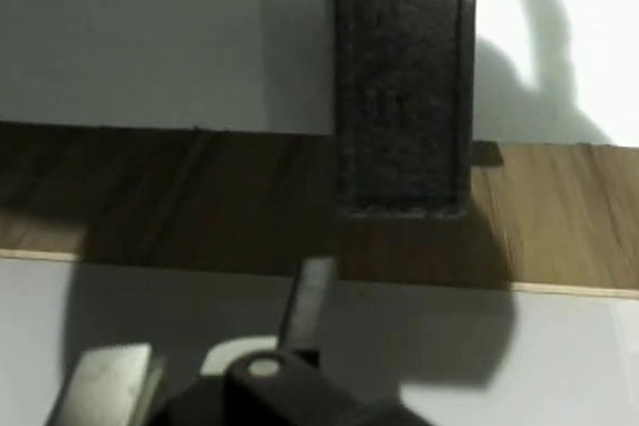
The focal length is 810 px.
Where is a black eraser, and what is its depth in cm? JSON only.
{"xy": [406, 39], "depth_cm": 27.8}
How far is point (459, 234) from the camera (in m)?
0.58
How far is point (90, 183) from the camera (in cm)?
60.6
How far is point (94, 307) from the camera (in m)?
0.48
